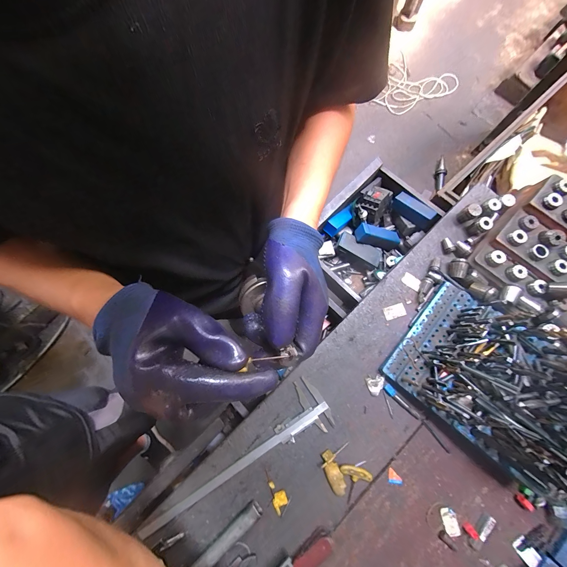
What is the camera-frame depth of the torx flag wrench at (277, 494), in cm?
46.5
